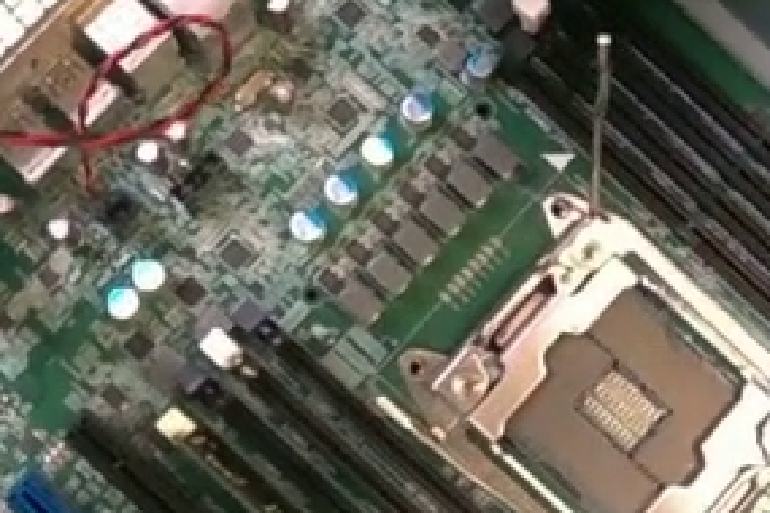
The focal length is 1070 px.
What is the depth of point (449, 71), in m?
0.280
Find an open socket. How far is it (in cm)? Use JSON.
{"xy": [622, 414], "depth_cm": 27.7}
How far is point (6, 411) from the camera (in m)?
0.267
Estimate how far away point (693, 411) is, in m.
0.278
